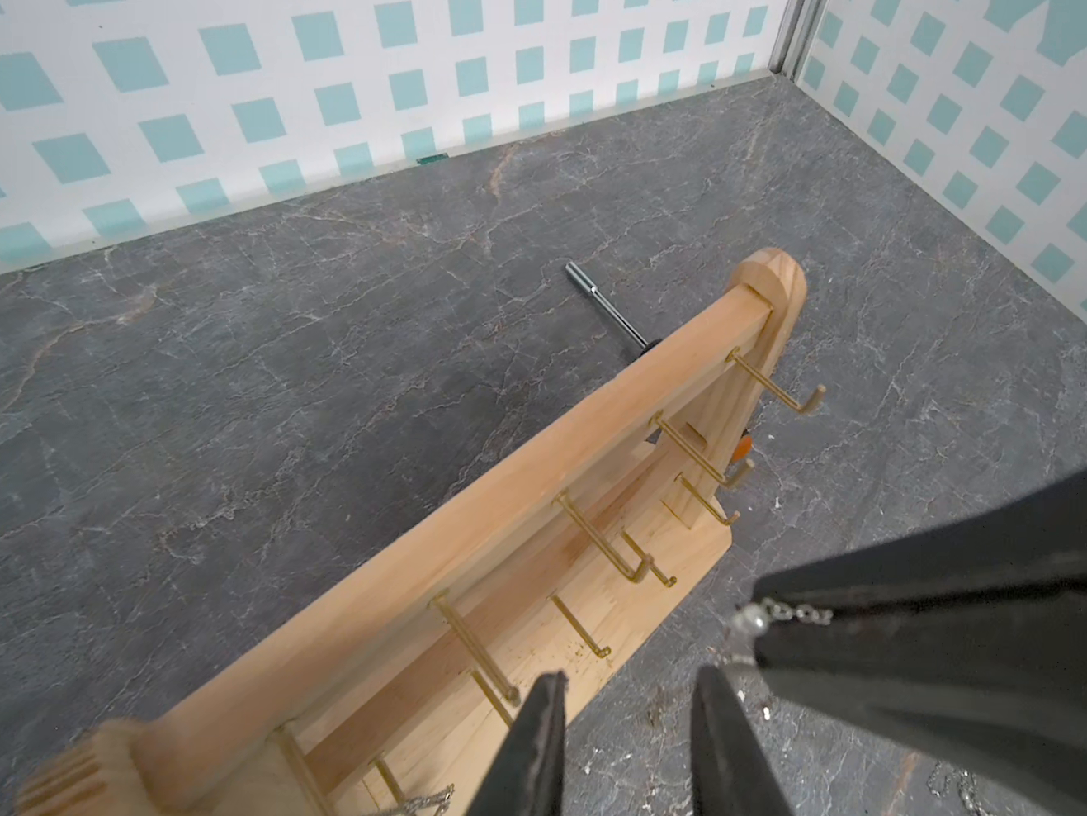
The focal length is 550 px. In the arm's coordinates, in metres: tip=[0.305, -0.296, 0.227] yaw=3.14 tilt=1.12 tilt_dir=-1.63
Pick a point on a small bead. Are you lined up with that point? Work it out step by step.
Small bead: pixel (749, 623)
Spot straight below the gripper: (575, 794)
Gap right in the picture ≈ 0.018 m
Gap up in the picture ≈ 0.009 m
Picture right, in the arm's axes = (cos(yaw), sin(yaw)) = (cos(3.14), sin(3.14)) = (-1.000, 0.002)
Picture up, in the arm's axes = (-sin(yaw), cos(yaw)) = (-0.002, -1.000)
Move = gap right · picture right + gap up · picture up = 0.018 · (-1.000, 0.002) + 0.009 · (-0.002, -1.000) = (-0.018, -0.009) m
New position = tip + move = (0.305, -0.296) + (-0.018, -0.009) = (0.287, -0.305) m
Length of the move = √((-0.018)² + (-0.009)²) = 0.02012 m
Lined up (within 0.02 m)? 0.02012 ≥ 0.02, so no
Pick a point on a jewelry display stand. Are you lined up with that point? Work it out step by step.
Jewelry display stand: pixel (514, 483)
Spot straight below the gripper: (575, 794)
Gap right in the picture ≈ -0.027 m
Gap up in the picture ≈ 0.057 m
Picture right, in the arm's axes = (cos(yaw), sin(yaw)) = (cos(3.14), sin(3.14)) = (-1.000, 0.002)
Picture up, in the arm's axes = (-sin(yaw), cos(yaw)) = (-0.002, -1.000)
Move = gap right · picture right + gap up · picture up = -0.027 · (-1.000, 0.002) + 0.057 · (-0.002, -1.000) = (0.027, -0.057) m
New position = tip + move = (0.305, -0.296) + (0.027, -0.057) = (0.332, -0.353) m
Length of the move = √(0.027² + (-0.057)²) = 0.063 m
Lined up (within 0.02 m)? 0.063 ≥ 0.02, so no
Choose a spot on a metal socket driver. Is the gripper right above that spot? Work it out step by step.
Metal socket driver: pixel (606, 306)
Spot straight below the gripper: (575, 794)
Gap right in the picture ≈ 0.008 m
Gap up in the picture ≈ 0.296 m
Picture right, in the arm's axes = (cos(yaw), sin(yaw)) = (cos(3.14), sin(3.14)) = (-1.000, 0.002)
Picture up, in the arm's axes = (-sin(yaw), cos(yaw)) = (-0.002, -1.000)
Move = gap right · picture right + gap up · picture up = 0.008 · (-1.000, 0.002) + 0.296 · (-0.002, -1.000) = (-0.009, -0.296) m
New position = tip + move = (0.305, -0.296) + (-0.009, -0.296) = (0.296, -0.592) m
Length of the move = √((-0.009)² + (-0.296)²) = 0.296 m
Lined up (within 0.02 m)? 0.296 ≥ 0.02, so no
